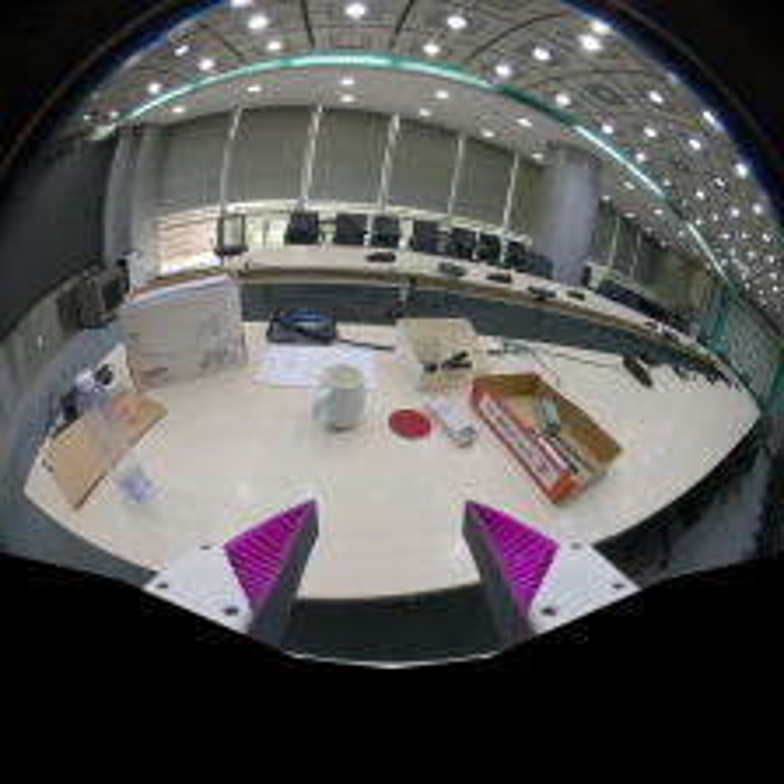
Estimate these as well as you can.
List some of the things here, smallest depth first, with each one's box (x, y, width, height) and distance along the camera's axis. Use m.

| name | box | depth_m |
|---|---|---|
| white cardboard box | [119, 273, 129, 119] | 0.572 |
| red round coaster | [388, 410, 42, 31] | 0.628 |
| white power strip | [424, 396, 56, 48] | 0.637 |
| red cardboard box | [472, 374, 151, 130] | 0.638 |
| white paper sheet | [256, 346, 118, 46] | 0.739 |
| black office chair | [518, 252, 35, 28] | 3.394 |
| black office chair | [214, 214, 34, 48] | 4.009 |
| black office chair | [284, 210, 38, 35] | 4.140 |
| black office chair | [332, 214, 36, 31] | 4.475 |
| black office chair | [410, 220, 28, 36] | 4.771 |
| black office chair | [371, 214, 31, 34] | 4.799 |
| black office chair | [448, 228, 28, 31] | 5.228 |
| black office chair | [476, 234, 24, 32] | 5.603 |

